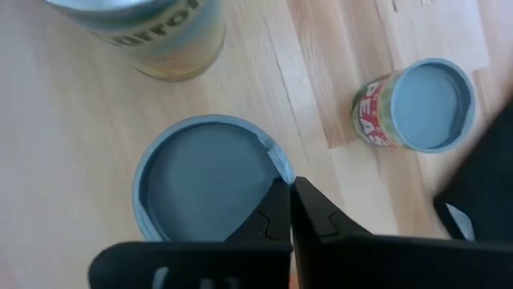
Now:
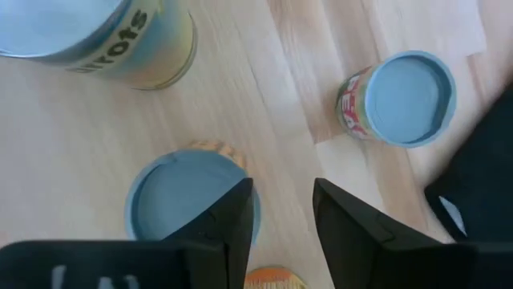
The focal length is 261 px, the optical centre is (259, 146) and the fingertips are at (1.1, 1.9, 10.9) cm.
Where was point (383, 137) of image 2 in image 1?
[406, 142]
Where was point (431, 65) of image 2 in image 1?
[450, 73]
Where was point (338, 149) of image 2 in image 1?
[352, 155]
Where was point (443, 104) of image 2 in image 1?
[462, 112]
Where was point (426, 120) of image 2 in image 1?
[445, 127]
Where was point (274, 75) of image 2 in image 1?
[292, 78]
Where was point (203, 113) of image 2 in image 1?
[227, 110]
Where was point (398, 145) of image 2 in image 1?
[420, 151]
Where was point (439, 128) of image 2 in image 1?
[459, 134]
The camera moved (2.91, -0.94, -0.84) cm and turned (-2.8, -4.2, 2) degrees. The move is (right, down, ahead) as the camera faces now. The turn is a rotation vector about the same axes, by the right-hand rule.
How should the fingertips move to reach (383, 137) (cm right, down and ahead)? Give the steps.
Same point in image 1: (406, 142)
Lens distortion: small
With the camera's turn undone = (406, 142) rotated by (2.8, 4.2, -2) degrees = (432, 123)
Shift in x = 432 - 383 = 49 px
Pixels from centre = 432 - 259 = 173 px
Depth = (focal length * move right - pixels from centre * move ahead) / shift = (261 * 2.91 - 173 * (-0.84)) / 49 = (759.51 - (-145.32)) / 49 = 904.83 / 49 = 18.5 cm
Right of the camera = (x - centre x) * depth / focal length = (383 - 259) * 18.5 / 261 = 8.8 cm
Down from the camera = (y - centre y) * depth / focal length = (137 - 146) * 18.5 / 261 = -0.6 cm
Offset = (right, down, depth) - fingertips = (8.8, -0.6, 18.5) - (1.1, 1.9, 10.9) = (7.7, -2.5, 7.6) cm
Between the fingers? no
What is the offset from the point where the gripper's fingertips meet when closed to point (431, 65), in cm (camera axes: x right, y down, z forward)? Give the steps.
Same point in image 1: (450, 73)
Lens distortion: small
With the camera's turn undone = (450, 73) rotated by (2.8, 4.2, -2) degrees = (481, 47)
Shift in x = 481 - 431 = 50 px
Pixels from centre = 481 - 259 = 222 px
Depth = (focal length * move right - pixels from centre * move ahead) / shift = (261 * 2.91 - 222 * (-0.84)) / 50 = (759.51 - (-186.48)) / 50 = 945.99 / 50 = 18.9 cm
Right of the camera = (x - centre x) * depth / focal length = (431 - 259) * 18.9 / 261 = 12.5 cm
Down from the camera = (y - centre y) * depth / focal length = (65 - 146) * 18.9 / 261 = -5.9 cm
Offset = (right, down, depth) - fingertips = (12.5, -5.9, 18.9) - (1.1, 1.9, 10.9) = (11.4, -7.8, 8.0) cm
Between the fingers? no
